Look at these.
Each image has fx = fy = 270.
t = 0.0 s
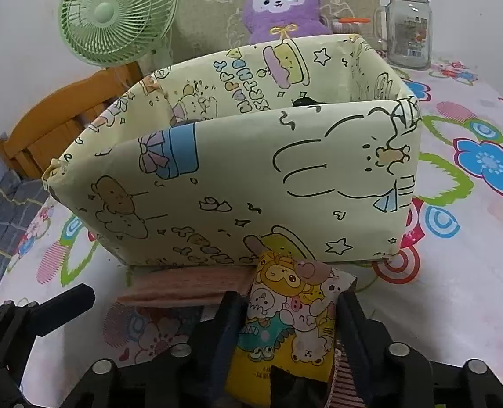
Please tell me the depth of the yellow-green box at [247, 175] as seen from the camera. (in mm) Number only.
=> 103
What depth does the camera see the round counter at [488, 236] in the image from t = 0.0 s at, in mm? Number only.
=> 125
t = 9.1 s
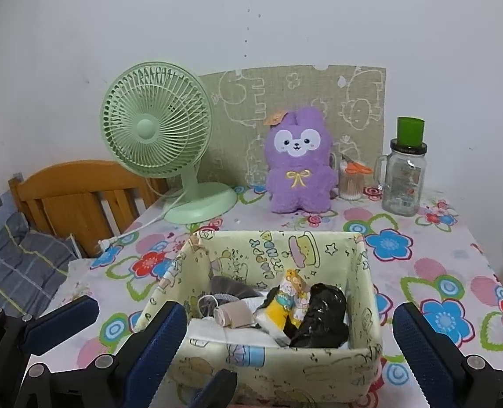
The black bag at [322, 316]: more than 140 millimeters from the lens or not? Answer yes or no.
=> Yes.
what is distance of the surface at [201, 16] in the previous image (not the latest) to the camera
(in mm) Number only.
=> 477
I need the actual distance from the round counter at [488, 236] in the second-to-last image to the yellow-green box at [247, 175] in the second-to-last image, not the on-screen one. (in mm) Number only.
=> 159
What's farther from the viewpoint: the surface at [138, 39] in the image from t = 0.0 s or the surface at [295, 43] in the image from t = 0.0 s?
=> surface at [138, 39] in the image from t = 0.0 s
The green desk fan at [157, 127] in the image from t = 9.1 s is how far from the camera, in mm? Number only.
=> 415
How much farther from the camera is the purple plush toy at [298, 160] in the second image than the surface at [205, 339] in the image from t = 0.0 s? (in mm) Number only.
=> 416
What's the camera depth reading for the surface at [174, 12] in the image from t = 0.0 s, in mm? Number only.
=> 332
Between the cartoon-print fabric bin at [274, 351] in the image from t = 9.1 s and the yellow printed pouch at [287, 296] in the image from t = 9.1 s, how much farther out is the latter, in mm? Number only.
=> 99
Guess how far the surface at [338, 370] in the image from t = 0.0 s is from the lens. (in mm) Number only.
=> 106
